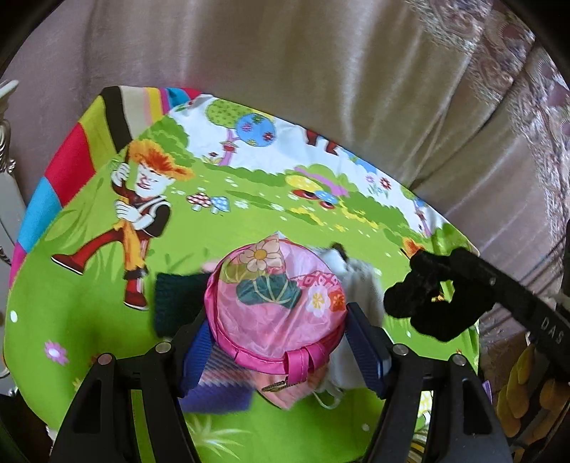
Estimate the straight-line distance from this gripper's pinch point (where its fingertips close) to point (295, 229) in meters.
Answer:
0.22

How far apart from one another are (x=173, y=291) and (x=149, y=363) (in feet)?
0.35

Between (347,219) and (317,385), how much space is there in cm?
33.0

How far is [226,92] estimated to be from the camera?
1.319ft

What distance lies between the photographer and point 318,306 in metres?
0.10

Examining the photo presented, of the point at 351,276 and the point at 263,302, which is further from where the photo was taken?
the point at 351,276

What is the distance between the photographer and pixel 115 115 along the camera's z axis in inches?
7.23

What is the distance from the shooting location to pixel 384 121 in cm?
42.7

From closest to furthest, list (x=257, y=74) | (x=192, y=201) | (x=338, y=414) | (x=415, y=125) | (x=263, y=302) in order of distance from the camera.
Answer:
1. (x=263, y=302)
2. (x=338, y=414)
3. (x=192, y=201)
4. (x=257, y=74)
5. (x=415, y=125)

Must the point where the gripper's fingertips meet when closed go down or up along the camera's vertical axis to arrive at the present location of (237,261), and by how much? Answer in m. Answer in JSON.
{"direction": "up", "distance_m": 0.027}

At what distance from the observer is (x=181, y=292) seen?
0.16 m

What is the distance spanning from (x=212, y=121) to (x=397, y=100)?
0.43m

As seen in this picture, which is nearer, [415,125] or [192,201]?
[192,201]

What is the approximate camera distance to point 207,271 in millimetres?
235

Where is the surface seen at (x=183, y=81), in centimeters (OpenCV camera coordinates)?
(-22.3, -37.5, 35.7)

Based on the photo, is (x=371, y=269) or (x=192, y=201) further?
(x=192, y=201)

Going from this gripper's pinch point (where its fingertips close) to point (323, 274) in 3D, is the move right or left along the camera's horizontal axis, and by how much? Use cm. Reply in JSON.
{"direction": "right", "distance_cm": 2.2}

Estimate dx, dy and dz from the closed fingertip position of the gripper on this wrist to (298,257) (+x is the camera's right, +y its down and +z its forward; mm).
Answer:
(9, -29, -21)

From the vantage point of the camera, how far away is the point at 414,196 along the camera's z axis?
626mm

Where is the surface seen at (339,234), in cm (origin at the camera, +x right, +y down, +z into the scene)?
(10.3, -1.9, 38.1)

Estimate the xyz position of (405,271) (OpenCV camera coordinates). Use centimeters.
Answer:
(25.9, 5.4, 40.4)

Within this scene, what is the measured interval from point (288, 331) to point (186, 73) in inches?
21.19

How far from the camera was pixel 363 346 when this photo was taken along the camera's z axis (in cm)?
8.3

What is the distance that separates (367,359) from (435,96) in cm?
56.1

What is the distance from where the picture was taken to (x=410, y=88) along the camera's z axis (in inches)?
12.95

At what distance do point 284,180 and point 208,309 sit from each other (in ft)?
1.21

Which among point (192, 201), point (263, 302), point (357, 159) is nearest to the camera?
point (263, 302)
